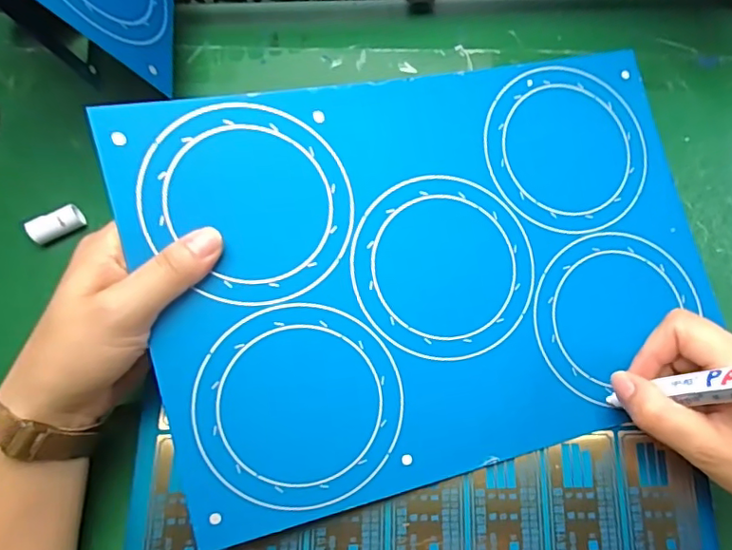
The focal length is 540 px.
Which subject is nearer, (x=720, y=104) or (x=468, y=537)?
(x=468, y=537)

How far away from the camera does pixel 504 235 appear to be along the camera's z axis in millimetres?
298

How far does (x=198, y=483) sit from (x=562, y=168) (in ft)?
0.849

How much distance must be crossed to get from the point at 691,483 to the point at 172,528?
0.899ft

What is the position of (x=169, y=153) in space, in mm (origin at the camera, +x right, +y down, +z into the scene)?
(-93, -58, 285)

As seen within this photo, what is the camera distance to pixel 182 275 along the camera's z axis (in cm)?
26.6

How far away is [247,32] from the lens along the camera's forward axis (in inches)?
16.91

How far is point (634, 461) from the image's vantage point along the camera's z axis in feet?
0.871

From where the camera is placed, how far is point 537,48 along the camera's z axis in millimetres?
401

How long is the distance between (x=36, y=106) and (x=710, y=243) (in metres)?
0.488

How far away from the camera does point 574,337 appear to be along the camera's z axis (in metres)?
0.287

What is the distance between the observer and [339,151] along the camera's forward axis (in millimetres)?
298

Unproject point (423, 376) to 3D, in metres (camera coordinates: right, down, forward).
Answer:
(0.031, 0.054, 0.277)

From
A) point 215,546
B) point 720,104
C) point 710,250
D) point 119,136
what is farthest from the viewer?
point 720,104

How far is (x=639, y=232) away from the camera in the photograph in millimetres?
302

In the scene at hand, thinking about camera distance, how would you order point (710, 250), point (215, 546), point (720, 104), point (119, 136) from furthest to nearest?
1. point (720, 104)
2. point (710, 250)
3. point (119, 136)
4. point (215, 546)

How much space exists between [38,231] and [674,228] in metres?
0.390

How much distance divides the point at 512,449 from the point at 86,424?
21.6 centimetres

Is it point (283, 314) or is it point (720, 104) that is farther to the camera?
point (720, 104)

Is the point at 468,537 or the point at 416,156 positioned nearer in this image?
the point at 468,537

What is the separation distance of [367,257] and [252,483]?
12.7cm

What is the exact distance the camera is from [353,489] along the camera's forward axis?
0.263 metres

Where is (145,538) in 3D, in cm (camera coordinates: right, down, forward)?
(-11.1, 13.5, 27.9)
